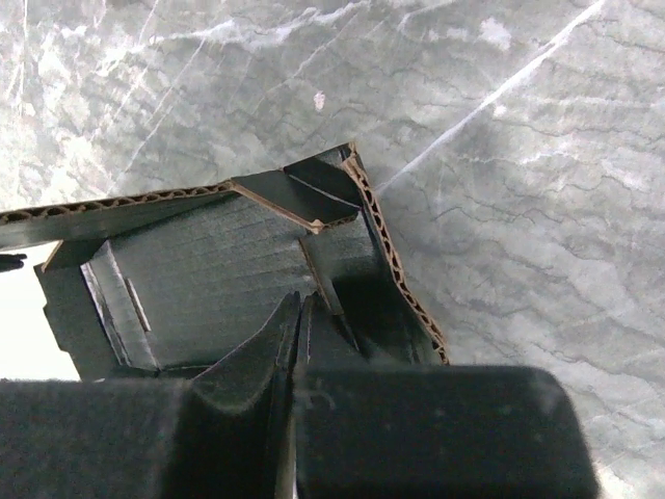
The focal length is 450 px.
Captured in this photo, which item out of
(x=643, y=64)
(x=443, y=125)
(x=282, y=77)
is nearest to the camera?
(x=643, y=64)

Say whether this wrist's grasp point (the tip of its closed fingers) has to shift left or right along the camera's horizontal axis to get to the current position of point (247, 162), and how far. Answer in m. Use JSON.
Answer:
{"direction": "left", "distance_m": 0.022}

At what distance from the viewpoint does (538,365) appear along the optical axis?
0.133m

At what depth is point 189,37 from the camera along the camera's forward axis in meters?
0.162

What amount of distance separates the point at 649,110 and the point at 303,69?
0.308ft

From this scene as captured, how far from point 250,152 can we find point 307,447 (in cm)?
14.4

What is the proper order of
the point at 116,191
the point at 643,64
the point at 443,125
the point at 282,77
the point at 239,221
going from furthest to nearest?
the point at 116,191 > the point at 239,221 > the point at 282,77 > the point at 443,125 > the point at 643,64

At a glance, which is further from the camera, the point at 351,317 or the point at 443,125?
the point at 351,317

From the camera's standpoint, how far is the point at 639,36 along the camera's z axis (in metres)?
0.099

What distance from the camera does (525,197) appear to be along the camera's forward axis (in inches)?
4.75

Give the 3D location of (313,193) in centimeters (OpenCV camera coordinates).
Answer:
(-0.6, -1.7, 14.1)

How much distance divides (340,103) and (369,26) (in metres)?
0.023

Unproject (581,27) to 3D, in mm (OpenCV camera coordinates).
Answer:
(57, -51, 103)

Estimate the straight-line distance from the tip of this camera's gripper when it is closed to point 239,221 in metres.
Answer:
0.046

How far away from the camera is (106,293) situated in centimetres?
23.4

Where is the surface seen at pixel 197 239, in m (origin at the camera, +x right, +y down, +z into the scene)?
(-0.056, -0.004, 0.186)

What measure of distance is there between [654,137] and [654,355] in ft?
0.180

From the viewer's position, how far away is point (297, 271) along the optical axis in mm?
167

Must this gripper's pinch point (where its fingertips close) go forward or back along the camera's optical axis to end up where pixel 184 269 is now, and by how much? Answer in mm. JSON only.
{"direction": "forward", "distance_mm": 48}

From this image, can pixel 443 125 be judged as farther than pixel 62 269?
No

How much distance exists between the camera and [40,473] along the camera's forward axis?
2.9 cm

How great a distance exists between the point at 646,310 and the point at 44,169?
0.896 ft

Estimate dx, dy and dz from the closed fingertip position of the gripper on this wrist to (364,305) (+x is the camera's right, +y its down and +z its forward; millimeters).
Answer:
(20, 1, 5)

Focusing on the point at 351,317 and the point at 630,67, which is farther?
the point at 351,317

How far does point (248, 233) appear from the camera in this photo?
0.173 meters

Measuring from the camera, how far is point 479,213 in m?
0.128
